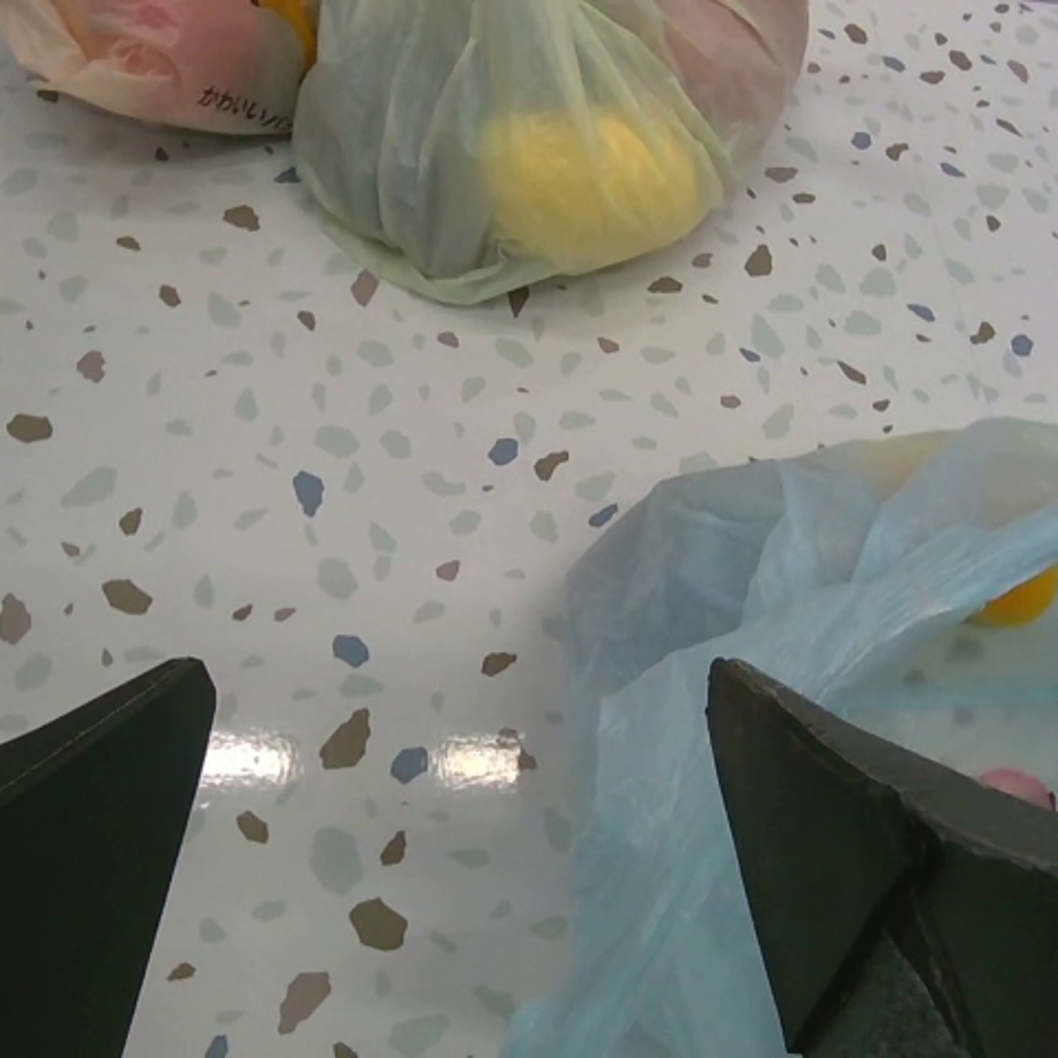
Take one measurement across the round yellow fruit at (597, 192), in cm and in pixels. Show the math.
Actual span ≈ 6.5 cm
Edges: (595, 111), (600, 267)
Span in the image = √((600 − 595)² + (267 − 111)²) = 156 px
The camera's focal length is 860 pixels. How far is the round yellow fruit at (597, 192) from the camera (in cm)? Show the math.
Depth = focal length × actual span ÷ span in the image = 860 × 6.5 ÷ 156 = 35.8 cm
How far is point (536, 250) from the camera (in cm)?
37.7
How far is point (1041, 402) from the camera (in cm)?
44.2
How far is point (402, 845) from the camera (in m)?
0.317
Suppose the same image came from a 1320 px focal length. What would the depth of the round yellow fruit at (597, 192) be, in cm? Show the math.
Depth = focal length × actual span ÷ span in the image = 1320 × 6.5 ÷ 156 = 55.0 cm
